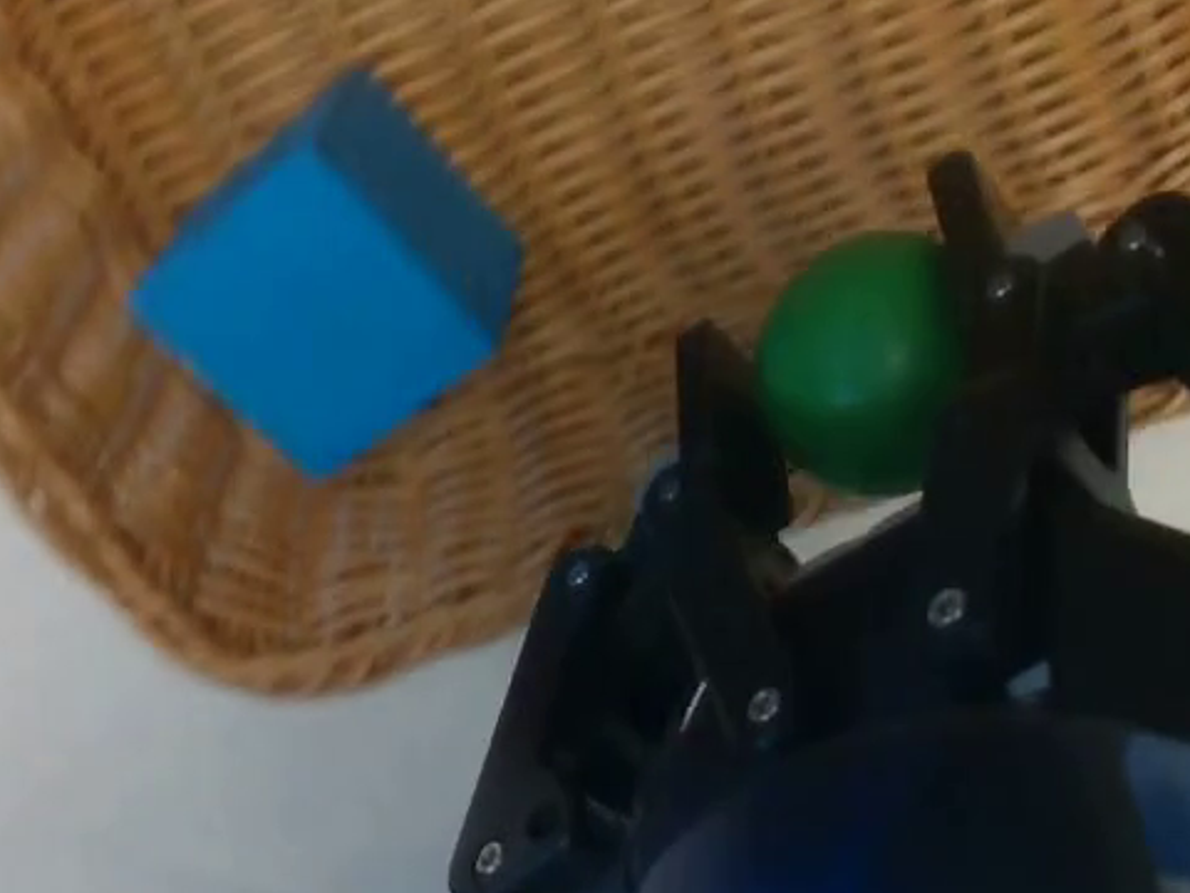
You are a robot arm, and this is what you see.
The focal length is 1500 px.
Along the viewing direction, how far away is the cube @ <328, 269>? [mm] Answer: roughly 277 millimetres
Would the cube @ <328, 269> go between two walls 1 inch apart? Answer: nope
